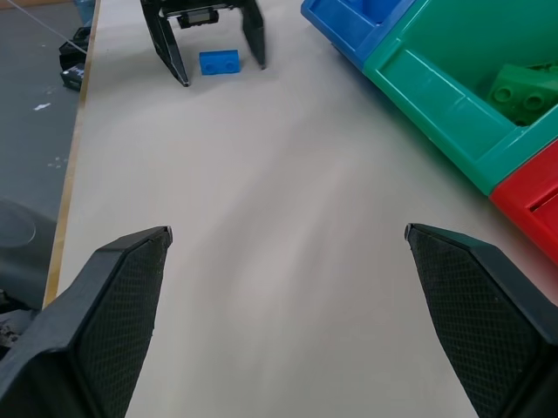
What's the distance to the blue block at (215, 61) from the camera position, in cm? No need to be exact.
28 cm
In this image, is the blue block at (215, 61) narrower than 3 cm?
Yes
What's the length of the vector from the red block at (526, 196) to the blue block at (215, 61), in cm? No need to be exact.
23 cm
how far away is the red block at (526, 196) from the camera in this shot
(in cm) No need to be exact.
14 cm
